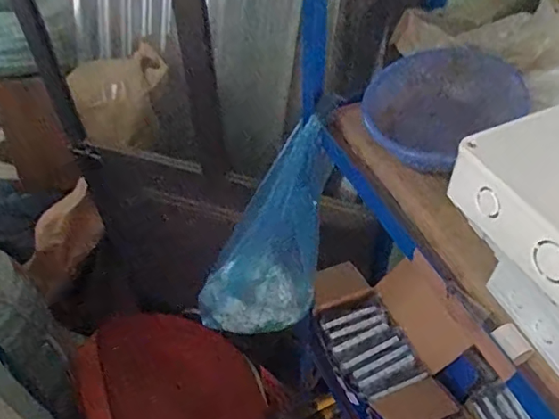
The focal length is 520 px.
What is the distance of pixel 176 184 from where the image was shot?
1.432 m

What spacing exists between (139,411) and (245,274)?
1.025 meters

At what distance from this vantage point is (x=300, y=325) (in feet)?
5.133

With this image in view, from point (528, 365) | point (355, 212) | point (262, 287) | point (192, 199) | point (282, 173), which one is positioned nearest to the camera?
point (528, 365)

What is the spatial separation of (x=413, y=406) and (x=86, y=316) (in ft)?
3.785

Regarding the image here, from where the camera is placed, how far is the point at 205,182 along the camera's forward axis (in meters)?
1.442

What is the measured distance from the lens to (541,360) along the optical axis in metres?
0.410

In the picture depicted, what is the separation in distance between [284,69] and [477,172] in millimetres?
1053

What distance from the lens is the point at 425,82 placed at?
0.636m

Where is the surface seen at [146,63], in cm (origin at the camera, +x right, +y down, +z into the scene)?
(-37.2, -40.1, 156.1)

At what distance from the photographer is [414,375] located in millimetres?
916

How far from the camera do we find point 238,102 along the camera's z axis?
1.537 meters

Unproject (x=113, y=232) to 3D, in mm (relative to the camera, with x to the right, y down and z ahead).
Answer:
(-486, 76, 1560)

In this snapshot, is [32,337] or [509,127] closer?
[509,127]

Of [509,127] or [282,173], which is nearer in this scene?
[509,127]

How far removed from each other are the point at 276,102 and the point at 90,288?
2.675ft

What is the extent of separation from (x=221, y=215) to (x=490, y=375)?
2.948 ft

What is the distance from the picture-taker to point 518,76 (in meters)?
0.590

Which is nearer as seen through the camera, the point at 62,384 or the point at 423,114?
the point at 423,114

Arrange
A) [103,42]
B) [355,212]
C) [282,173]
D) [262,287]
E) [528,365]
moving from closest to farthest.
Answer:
[528,365]
[282,173]
[262,287]
[355,212]
[103,42]

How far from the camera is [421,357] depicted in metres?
0.974

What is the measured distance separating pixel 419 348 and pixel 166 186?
80.7 centimetres

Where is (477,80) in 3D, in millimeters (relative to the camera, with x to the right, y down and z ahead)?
(231, -146, 617)
